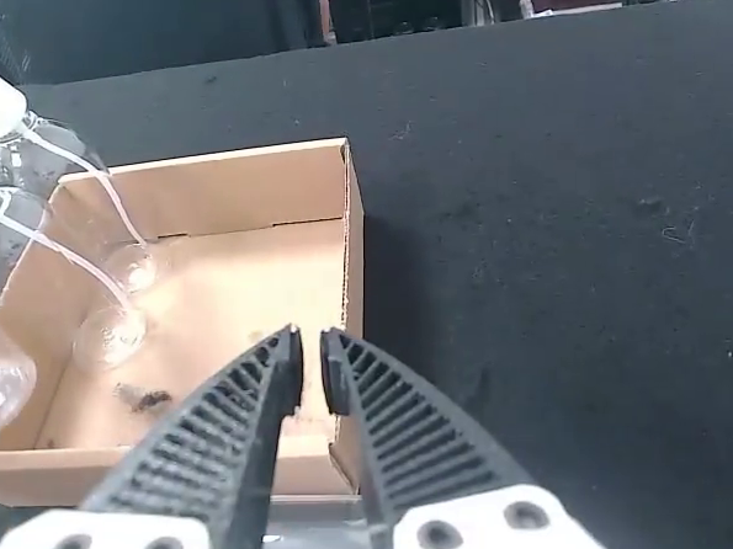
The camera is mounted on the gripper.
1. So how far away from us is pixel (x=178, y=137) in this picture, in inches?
Estimated at 14in.
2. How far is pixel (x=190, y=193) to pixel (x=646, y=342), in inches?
About 9in apart.
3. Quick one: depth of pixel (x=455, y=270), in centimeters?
About 27cm from the camera.
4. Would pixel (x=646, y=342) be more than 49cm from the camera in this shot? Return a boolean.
false
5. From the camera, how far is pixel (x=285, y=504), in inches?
About 8in.
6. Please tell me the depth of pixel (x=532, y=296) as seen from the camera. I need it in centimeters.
I'd say 25cm.
